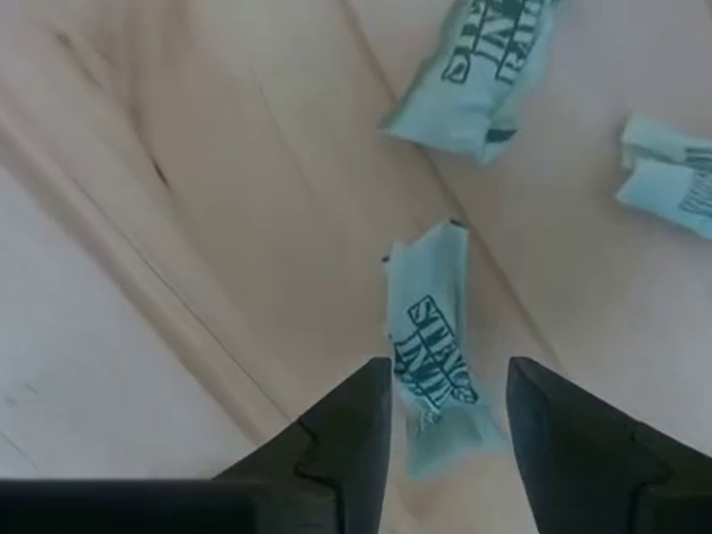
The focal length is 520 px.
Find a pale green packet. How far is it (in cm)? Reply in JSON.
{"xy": [454, 428], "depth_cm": 11.5}
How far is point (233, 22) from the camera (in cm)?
9.7
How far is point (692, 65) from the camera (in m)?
0.10
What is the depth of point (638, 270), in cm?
11.5
